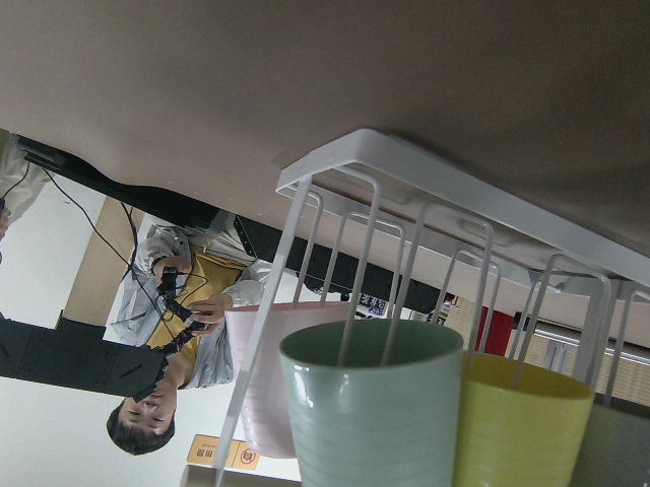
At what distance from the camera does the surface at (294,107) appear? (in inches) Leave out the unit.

7.4

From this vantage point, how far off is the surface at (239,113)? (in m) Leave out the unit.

0.217

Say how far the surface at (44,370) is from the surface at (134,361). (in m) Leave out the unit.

0.192

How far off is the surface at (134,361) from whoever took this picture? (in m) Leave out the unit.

1.155

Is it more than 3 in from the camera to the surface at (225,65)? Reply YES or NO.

YES

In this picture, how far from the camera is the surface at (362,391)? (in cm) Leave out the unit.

15.9

